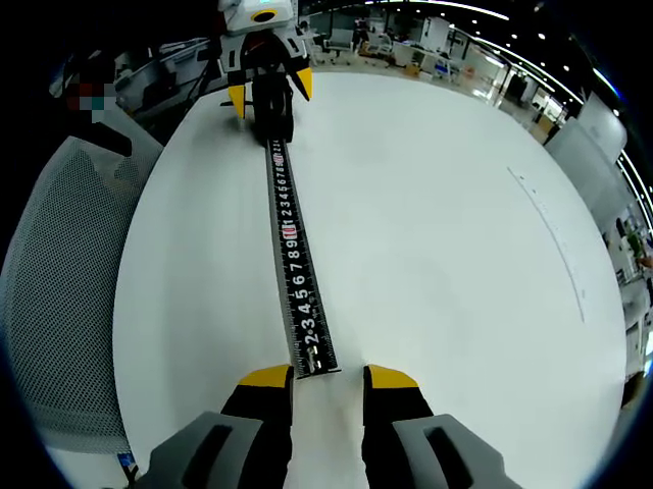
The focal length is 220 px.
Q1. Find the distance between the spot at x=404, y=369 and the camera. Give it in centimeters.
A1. 13.0

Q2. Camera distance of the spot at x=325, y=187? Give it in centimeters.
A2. 19.8

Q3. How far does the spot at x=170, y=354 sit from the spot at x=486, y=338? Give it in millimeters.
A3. 256

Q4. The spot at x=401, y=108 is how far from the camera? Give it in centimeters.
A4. 30.9

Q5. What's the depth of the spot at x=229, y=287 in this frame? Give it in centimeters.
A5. 15.0

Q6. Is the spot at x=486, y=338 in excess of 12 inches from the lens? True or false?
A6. False.

